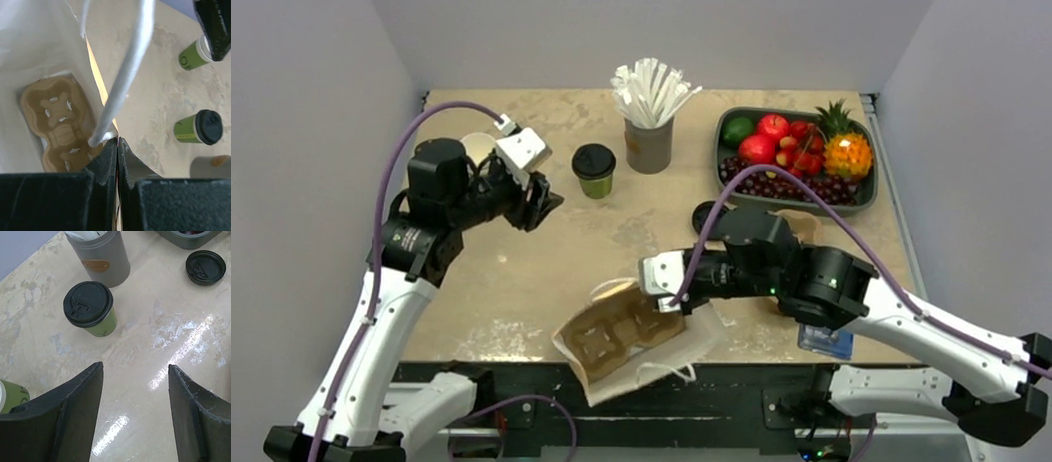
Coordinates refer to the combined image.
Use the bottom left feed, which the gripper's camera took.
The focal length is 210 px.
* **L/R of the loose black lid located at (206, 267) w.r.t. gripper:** right
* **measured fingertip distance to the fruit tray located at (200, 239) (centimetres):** 44
